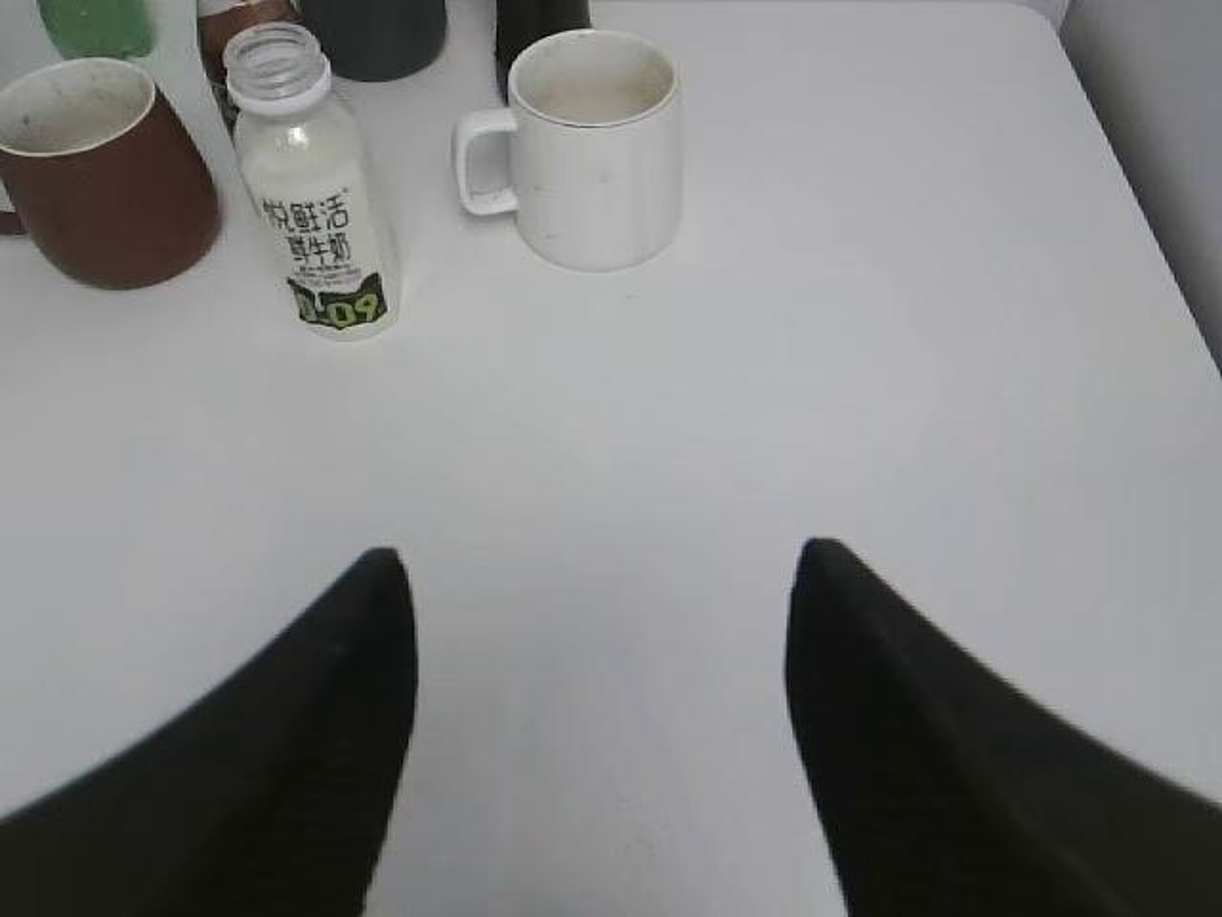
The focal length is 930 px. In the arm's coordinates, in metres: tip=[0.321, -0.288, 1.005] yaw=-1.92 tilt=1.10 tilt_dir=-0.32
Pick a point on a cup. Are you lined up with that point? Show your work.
Cup: pixel (104, 172)
Going straight down, the gripper lands: below the picture
Gap right in the picture ≈ -0.228 m
Gap up in the picture ≈ 0.301 m
Picture right, in the arm's axes = (cos(yaw), sin(yaw)) = (cos(-1.92), sin(-1.92)) = (-0.342, -0.940)
Picture up, in the arm's axes = (-sin(yaw), cos(yaw)) = (0.940, -0.342)
Move = gap right × picture right + gap up × picture up = -0.228 × (-0.342, -0.940) + 0.301 × (0.940, -0.342) = (0.361, 0.111) m
Target = tip + move = (0.321, -0.288) + (0.361, 0.111) = (0.682, -0.177) m
Distance to move = √(0.361² + 0.111²) = 0.378 m
Lined up (within 0.02 m)? 0.378 ≥ 0.02, so no
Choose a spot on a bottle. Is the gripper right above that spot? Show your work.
Bottle: pixel (302, 161)
Going straight down, the gripper lands: below the picture
Gap right in the picture ≈ -0.123 m
Gap up in the picture ≈ 0.265 m
Picture right, in the arm's axes = (cos(yaw), sin(yaw)) = (cos(-1.92), sin(-1.92)) = (-0.342, -0.940)
Picture up, in the arm's axes = (-sin(yaw), cos(yaw)) = (0.940, -0.342)
Move = gap right × picture right + gap up × picture up = -0.123 × (-0.342, -0.940) + 0.265 × (0.940, -0.342) = (0.291, 0.025) m
Target = tip + move = (0.321, -0.288) + (0.291, 0.025) = (0.612, -0.263) m
Distance to move = √(0.291² + 0.025²) = 0.292 m
Lined up (within 0.02 m)? 0.292 ≥ 0.02, so no
